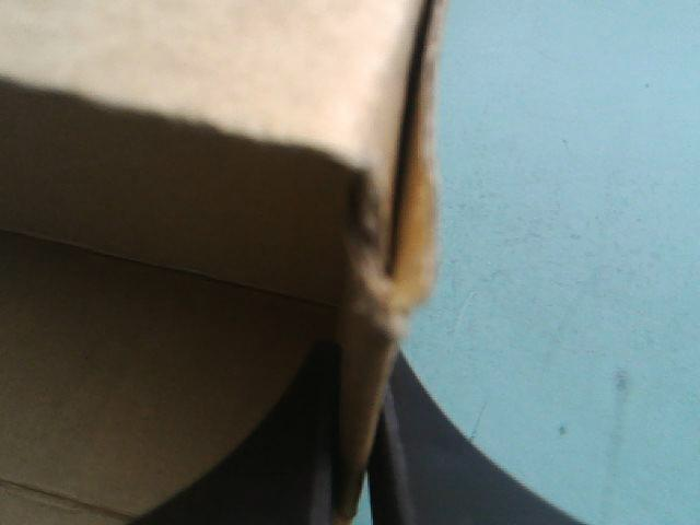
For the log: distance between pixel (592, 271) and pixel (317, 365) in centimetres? 20.7 cm
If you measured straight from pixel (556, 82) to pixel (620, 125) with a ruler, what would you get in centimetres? 4.8 cm
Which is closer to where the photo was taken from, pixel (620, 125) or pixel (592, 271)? Pixel (592, 271)
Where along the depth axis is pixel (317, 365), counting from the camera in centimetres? 10.4 cm
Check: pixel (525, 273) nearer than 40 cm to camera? Yes
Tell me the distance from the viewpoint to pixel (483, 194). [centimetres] 29.1 cm
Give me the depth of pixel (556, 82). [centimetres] 35.0 cm
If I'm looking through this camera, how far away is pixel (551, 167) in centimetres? 30.6 cm
